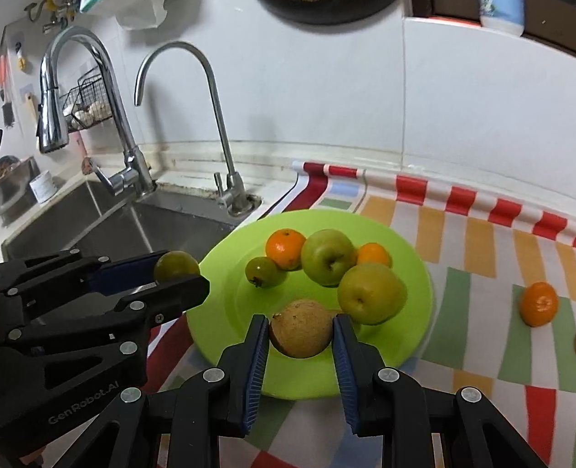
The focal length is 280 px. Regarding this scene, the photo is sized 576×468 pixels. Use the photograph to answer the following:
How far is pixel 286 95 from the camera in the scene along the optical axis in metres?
0.380

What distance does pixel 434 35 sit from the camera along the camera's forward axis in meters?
0.232

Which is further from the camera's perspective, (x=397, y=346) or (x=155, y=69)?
(x=155, y=69)

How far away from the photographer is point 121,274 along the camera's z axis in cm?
14.4

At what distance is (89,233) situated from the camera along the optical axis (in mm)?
469

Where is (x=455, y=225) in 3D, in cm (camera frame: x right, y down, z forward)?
(21.0, -1.3, 30.9)

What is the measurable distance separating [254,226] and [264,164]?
17.6 centimetres

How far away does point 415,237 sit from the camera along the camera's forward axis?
300 mm

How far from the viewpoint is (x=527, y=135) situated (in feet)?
0.768

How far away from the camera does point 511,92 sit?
21.8cm

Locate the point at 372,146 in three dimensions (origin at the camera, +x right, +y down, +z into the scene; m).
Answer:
(0.117, -0.122, 0.365)

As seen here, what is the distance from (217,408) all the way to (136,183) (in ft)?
1.900

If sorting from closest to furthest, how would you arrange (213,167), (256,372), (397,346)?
(256,372) < (397,346) < (213,167)

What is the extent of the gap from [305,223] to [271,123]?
7.86 inches

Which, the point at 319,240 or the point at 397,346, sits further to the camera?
the point at 319,240

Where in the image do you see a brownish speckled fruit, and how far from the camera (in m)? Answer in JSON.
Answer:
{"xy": [301, 328], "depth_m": 0.107}

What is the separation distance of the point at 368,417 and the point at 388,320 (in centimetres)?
16.0

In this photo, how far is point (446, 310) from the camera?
217mm
